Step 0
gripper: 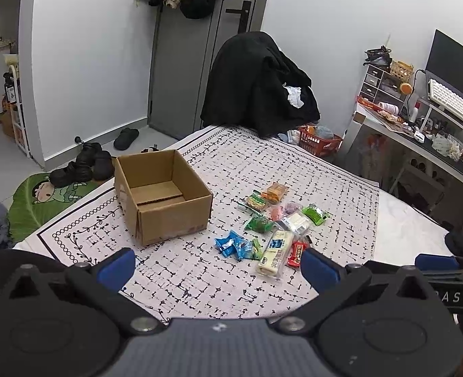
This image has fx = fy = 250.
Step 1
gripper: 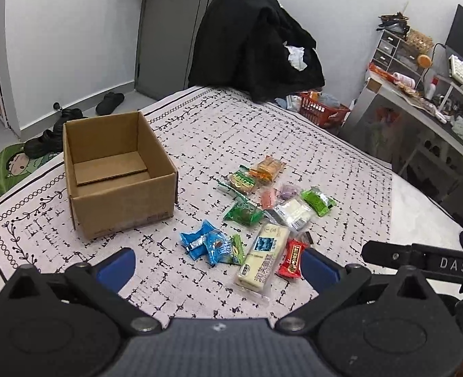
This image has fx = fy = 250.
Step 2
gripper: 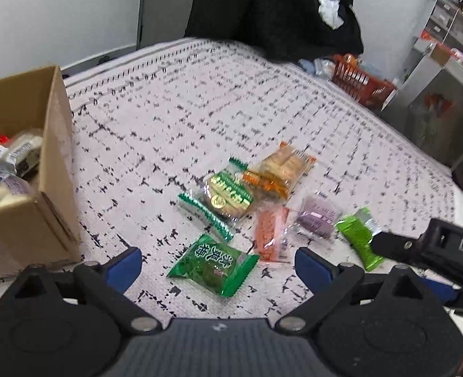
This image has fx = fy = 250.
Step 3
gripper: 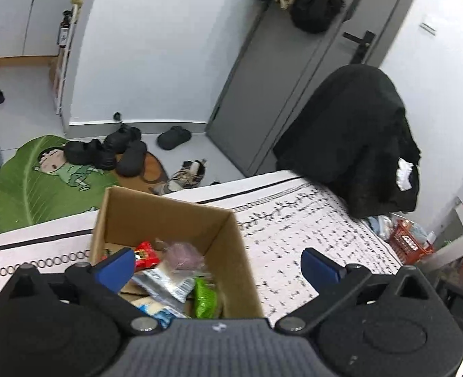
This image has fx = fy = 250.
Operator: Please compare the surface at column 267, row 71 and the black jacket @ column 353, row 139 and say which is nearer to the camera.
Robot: black jacket @ column 353, row 139
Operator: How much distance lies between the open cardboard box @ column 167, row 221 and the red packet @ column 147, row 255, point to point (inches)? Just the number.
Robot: 1.9
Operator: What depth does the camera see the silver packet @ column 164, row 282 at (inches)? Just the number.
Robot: 9.8
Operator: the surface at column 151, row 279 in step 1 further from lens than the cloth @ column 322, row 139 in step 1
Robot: no
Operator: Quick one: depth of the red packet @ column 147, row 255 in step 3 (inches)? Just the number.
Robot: 11.2
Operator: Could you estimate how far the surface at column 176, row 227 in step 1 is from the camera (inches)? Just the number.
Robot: 15.4
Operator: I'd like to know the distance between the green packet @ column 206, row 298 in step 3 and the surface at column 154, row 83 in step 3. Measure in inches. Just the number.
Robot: 47.3
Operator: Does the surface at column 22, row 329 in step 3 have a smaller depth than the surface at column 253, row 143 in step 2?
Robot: yes
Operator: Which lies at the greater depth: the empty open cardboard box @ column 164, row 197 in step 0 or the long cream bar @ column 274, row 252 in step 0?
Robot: empty open cardboard box
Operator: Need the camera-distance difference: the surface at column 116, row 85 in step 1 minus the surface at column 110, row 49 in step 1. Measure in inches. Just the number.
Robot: 8.8
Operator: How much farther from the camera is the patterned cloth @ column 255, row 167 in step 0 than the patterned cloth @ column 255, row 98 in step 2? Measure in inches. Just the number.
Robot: 15.4
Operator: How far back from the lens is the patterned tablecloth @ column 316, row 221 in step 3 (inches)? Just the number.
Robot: 20.4
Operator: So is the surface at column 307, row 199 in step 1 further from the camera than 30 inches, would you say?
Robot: no
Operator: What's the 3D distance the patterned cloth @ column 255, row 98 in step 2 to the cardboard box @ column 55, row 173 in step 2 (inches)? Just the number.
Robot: 12.4
